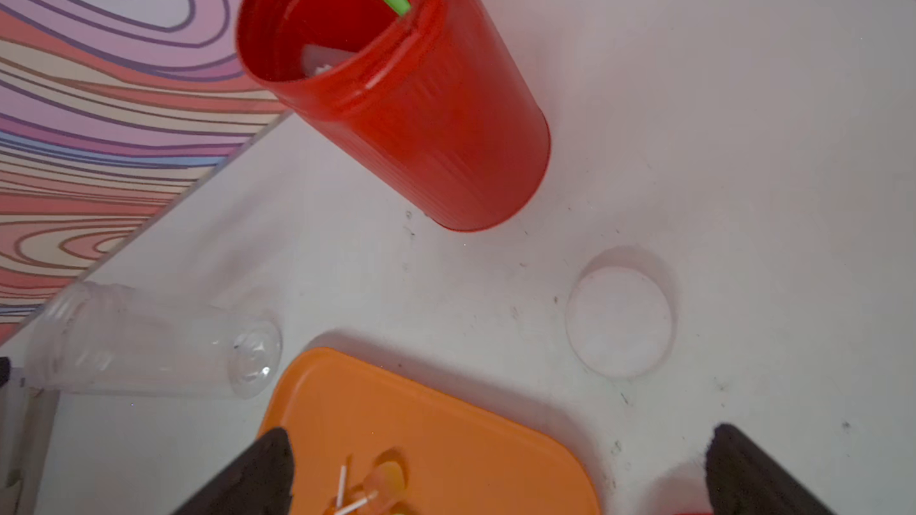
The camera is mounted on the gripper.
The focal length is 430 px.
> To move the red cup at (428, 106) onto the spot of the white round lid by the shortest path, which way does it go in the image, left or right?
right
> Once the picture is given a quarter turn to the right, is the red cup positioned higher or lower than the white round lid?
higher
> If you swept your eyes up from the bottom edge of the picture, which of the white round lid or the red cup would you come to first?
the white round lid
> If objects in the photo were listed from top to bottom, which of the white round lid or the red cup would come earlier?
the red cup
